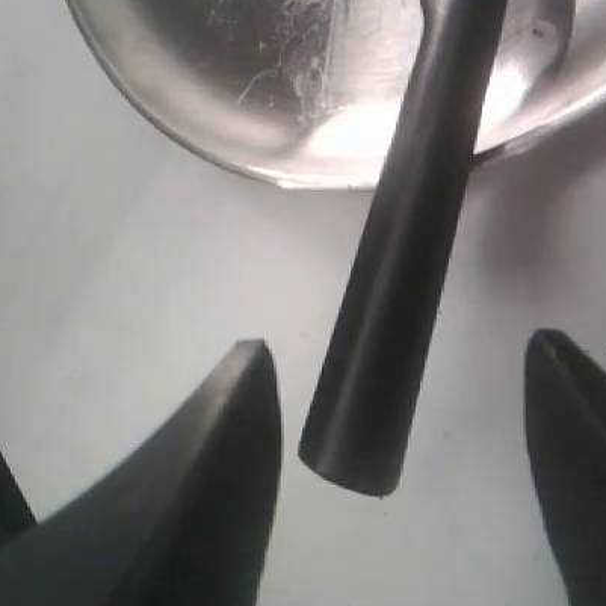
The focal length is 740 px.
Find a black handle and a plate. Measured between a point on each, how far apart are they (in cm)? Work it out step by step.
Black handle: pixel (361, 413), depth ≈ 13.4 cm
Plate: pixel (254, 20), depth ≈ 20.8 cm
Difference across the image ≈ 9.6 cm
Depth difference = 20.8 − 13.4 = 7.4 cm
Straight-line distance = √(difference across the image² + depth difference²) = √(9.6² + 7.4²) = 12.1 cm
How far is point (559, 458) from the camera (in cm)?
10.0
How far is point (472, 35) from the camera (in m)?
0.14
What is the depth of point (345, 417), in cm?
13.4
